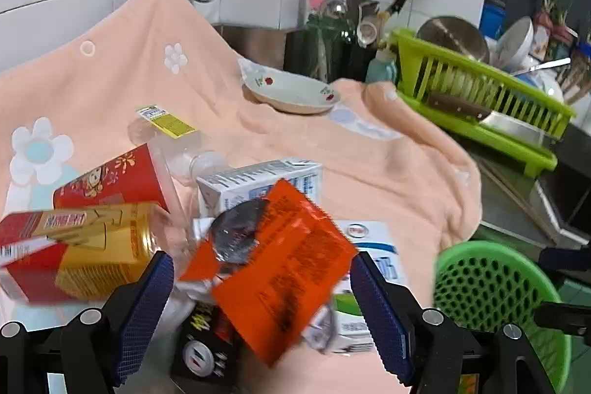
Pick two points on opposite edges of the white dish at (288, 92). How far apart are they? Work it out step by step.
Actual size: about 18.0 cm
Opposite edges: (243, 79), (334, 105)
Size in pixels = sqrt((334 - 243)^2 + (105 - 79)^2) = 95 px
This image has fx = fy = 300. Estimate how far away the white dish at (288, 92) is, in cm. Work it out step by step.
Depth = focal length * actual size / size in pixels = 300 * 18.0 / 95 = 56.8 cm
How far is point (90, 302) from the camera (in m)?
0.18
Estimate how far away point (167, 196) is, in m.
0.25
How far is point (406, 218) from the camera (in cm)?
31.1
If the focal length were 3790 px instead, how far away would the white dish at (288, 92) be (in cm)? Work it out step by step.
Depth = focal length * actual size / size in pixels = 3790 * 18.0 / 95 = 718.1 cm
